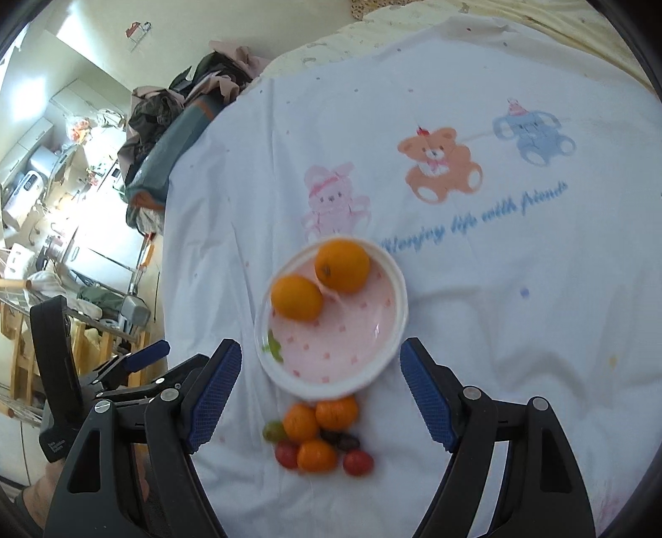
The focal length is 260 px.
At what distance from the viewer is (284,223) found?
403 mm

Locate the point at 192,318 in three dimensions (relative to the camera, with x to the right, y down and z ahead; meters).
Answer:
(-0.239, 0.085, 0.396)

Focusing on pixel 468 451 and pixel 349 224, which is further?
pixel 349 224

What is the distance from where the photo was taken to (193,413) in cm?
6.3

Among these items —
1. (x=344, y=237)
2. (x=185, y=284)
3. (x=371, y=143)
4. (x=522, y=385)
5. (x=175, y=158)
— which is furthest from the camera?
(x=175, y=158)

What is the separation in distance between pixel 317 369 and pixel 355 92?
0.530 meters

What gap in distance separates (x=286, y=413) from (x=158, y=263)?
214.1cm

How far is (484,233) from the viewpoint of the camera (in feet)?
0.807

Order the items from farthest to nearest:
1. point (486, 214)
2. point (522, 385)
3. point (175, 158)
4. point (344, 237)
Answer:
point (175, 158) → point (344, 237) → point (486, 214) → point (522, 385)

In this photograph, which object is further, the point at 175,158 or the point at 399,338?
the point at 175,158

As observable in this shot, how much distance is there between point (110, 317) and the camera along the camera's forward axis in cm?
159.7

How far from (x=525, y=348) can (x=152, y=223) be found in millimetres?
1007

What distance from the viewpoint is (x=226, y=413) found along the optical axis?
0.958 ft

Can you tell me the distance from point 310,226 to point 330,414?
0.259m

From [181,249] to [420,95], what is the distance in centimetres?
55.3

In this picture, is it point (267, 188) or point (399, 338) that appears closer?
point (399, 338)

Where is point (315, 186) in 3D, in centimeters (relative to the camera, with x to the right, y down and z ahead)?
(-2.4, -13.4, 40.6)

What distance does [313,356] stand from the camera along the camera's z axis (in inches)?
11.72

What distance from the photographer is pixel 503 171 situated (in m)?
0.253

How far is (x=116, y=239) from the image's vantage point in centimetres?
188.0

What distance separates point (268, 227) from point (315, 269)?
16.0 cm

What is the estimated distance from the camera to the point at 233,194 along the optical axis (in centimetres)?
49.1

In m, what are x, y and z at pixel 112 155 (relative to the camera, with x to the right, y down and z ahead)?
(-2.366, -1.271, 1.867)
